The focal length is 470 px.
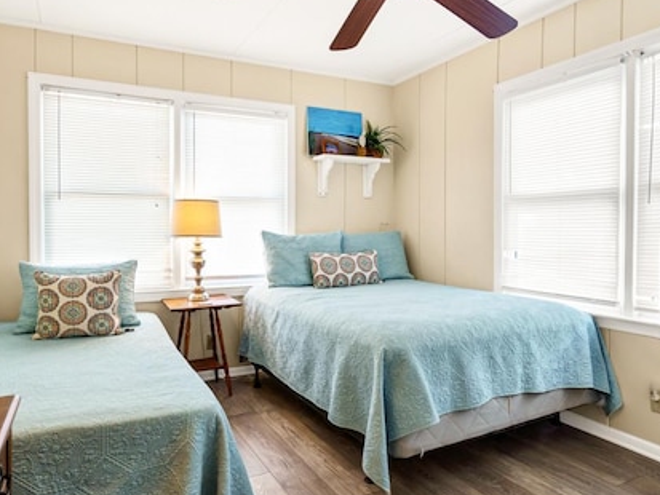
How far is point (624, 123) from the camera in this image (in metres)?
2.57

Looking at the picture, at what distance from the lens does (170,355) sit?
2266 mm

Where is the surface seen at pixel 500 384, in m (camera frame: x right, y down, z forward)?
(0.83, 0.66, 2.28)

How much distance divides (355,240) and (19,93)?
2601 millimetres

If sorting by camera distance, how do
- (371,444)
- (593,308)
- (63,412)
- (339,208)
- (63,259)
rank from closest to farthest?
(63,412) < (371,444) < (593,308) < (63,259) < (339,208)

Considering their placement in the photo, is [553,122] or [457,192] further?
[457,192]

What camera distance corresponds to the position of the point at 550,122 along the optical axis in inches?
118

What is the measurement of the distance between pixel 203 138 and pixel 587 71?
2688 millimetres

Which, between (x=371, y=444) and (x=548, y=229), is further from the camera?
(x=548, y=229)

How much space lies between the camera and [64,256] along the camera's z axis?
331cm

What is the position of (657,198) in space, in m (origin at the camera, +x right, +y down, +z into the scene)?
(1.72, -0.26, 2.44)

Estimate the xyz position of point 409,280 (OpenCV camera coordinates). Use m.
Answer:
(0.67, 0.27, 3.95)

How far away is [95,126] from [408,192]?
258cm

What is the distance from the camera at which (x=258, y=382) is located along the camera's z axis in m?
3.56

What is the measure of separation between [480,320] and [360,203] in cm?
218

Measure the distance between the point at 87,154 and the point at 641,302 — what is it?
3.63 meters

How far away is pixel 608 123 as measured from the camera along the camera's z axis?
267 centimetres

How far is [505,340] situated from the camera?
7.59 feet

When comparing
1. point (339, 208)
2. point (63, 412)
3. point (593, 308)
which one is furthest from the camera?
point (339, 208)

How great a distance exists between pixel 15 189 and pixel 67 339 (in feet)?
4.10

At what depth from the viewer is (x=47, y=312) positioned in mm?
2622

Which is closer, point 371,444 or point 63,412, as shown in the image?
point 63,412

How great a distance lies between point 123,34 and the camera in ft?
10.9
